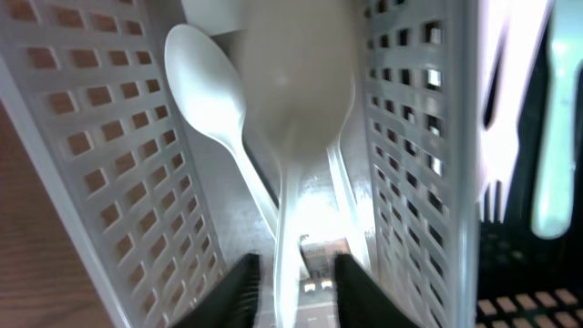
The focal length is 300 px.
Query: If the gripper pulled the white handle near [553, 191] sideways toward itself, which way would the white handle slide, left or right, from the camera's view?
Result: left
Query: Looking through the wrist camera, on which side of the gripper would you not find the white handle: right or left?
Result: left
